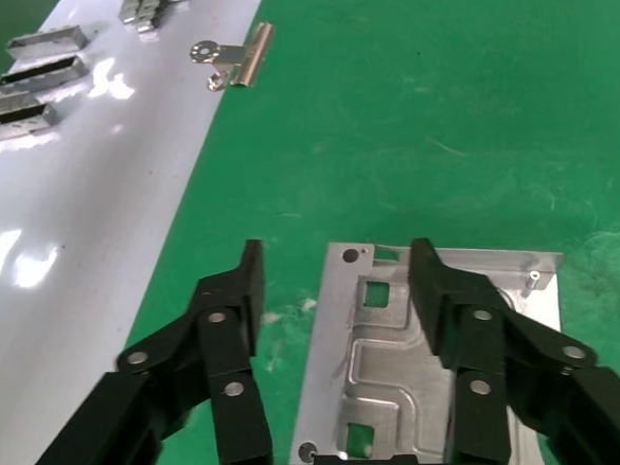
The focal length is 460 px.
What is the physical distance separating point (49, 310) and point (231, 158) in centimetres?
26.8

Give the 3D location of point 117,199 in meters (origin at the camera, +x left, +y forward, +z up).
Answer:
(0.211, 0.501, 0.036)

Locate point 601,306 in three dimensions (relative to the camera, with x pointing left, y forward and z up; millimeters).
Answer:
(-136, 215, -35)

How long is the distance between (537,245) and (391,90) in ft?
0.482

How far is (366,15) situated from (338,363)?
0.926 feet

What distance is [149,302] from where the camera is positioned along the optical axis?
10.77 inches

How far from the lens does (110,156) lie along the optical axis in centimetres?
54.1

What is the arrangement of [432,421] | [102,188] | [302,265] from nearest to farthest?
[432,421] → [302,265] → [102,188]

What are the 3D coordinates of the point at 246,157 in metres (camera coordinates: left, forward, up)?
(0.044, 0.319, 0.052)

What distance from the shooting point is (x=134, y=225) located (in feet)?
1.559

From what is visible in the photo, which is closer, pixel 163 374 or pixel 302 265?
pixel 163 374

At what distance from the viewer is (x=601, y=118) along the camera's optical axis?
0.890 feet

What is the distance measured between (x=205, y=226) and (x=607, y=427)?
245 mm

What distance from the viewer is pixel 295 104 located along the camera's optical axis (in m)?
0.336

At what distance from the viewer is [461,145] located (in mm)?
283

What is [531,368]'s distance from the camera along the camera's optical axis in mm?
107

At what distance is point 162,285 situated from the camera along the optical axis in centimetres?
27.8

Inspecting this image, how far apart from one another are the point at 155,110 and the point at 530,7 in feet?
1.376

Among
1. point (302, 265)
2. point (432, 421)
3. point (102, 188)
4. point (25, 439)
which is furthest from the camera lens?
point (102, 188)

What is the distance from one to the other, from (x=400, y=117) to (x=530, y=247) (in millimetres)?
121

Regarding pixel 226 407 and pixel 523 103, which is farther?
pixel 523 103

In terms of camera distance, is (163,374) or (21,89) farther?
(21,89)

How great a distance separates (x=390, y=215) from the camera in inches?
10.52
